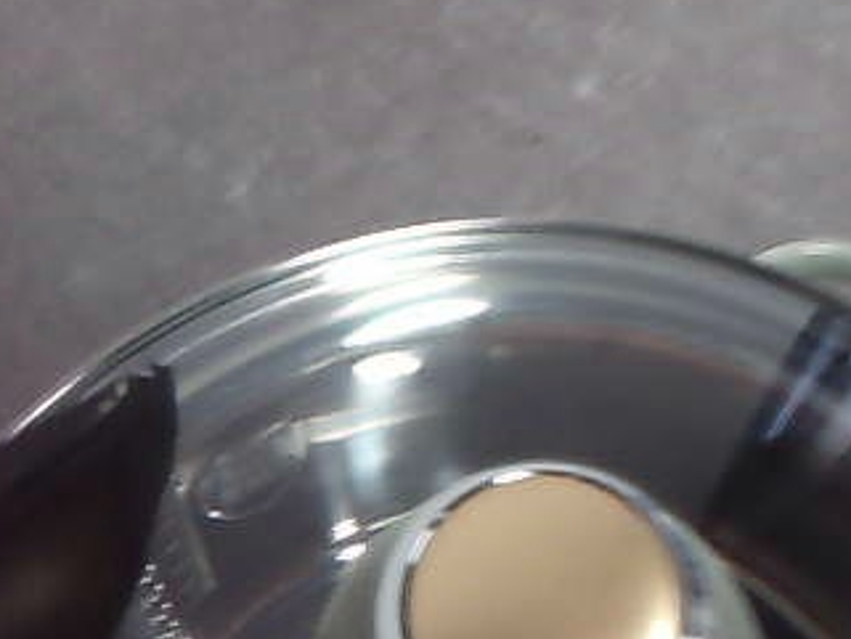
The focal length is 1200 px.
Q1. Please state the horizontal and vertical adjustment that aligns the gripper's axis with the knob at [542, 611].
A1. 1 centimetre left, then 5 centimetres down

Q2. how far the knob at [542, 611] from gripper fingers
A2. 6 centimetres

